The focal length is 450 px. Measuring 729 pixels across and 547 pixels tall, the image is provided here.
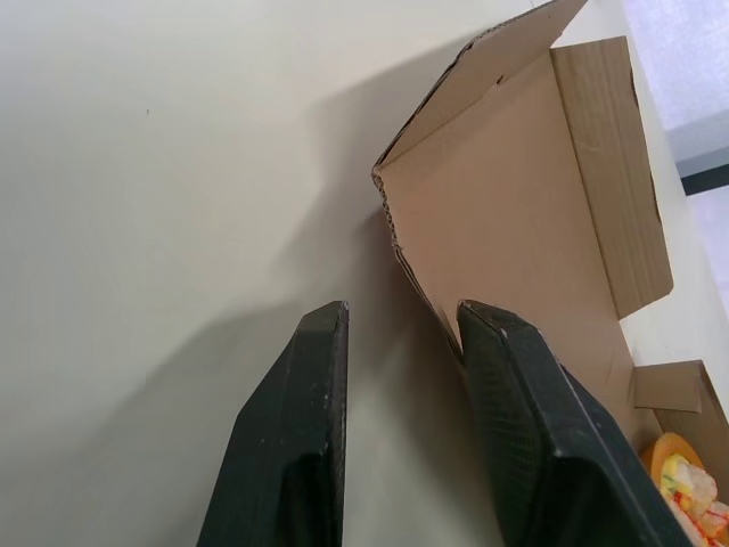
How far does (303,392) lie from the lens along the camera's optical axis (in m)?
0.066

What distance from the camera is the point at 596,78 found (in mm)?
247

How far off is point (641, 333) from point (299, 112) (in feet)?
1.056

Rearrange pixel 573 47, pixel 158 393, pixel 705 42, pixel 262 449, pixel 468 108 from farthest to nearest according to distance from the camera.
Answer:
1. pixel 705 42
2. pixel 573 47
3. pixel 468 108
4. pixel 158 393
5. pixel 262 449

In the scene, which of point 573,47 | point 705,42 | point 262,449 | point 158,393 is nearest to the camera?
point 262,449

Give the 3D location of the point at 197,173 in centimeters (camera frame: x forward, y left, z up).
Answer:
(9.6, 3.7, 2.2)

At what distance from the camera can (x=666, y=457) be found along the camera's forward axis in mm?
251

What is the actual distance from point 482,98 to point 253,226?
12.6cm

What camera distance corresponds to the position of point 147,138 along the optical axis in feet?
0.297

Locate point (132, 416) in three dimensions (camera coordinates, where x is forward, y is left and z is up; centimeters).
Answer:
(7.8, 4.1, -2.5)

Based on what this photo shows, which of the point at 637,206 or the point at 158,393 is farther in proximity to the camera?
the point at 637,206

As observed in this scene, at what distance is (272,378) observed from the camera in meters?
0.068

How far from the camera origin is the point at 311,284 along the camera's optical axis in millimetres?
109

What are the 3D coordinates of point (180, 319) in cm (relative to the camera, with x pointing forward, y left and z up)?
(8.7, 3.6, -0.9)

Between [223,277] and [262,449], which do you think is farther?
[223,277]

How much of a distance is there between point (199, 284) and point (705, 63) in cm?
92.5

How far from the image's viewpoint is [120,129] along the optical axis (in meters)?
0.087

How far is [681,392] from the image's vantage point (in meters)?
0.257

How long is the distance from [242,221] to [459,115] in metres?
0.099

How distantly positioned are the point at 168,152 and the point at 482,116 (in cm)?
13.2

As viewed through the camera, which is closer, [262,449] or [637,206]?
[262,449]

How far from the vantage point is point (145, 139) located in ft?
0.295

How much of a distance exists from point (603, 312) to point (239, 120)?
0.247 meters
